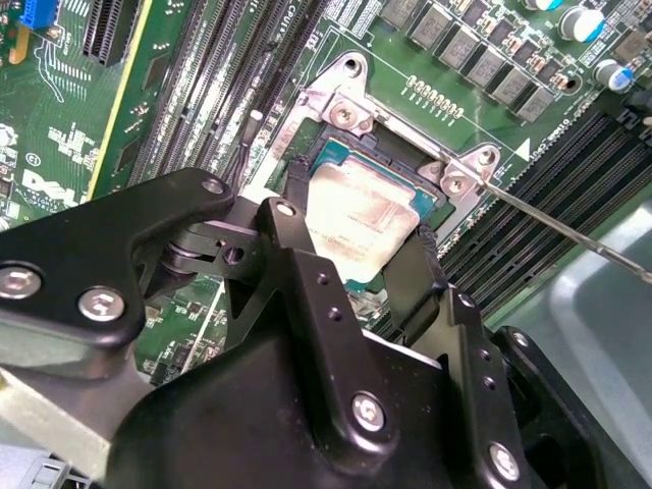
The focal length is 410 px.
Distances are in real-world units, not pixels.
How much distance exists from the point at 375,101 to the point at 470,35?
0.108ft

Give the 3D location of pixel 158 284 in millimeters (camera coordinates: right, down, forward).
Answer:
(-42, 11, 103)

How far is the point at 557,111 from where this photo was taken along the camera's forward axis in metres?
0.13

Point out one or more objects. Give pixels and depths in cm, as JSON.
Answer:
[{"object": "motherboard", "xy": [61, 122], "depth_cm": 13.8}, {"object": "cpu", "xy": [367, 218], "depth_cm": 14.3}]

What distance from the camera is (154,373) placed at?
0.712 ft

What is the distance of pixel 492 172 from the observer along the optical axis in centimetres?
14.3

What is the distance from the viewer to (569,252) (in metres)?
0.16

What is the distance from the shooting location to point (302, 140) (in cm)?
13.8

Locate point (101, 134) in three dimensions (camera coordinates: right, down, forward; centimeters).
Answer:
(-7.8, -3.8, 14.1)

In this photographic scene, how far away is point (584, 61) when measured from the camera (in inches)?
4.81

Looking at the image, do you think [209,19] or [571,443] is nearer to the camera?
[571,443]

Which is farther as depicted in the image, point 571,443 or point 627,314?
point 627,314

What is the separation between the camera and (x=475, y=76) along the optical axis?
12.0cm

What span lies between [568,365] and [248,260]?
0.417 ft

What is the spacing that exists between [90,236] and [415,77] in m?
0.10

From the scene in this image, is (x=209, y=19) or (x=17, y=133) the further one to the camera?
(x=17, y=133)

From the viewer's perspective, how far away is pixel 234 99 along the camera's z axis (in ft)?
0.43

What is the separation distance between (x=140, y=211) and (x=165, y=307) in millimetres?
117
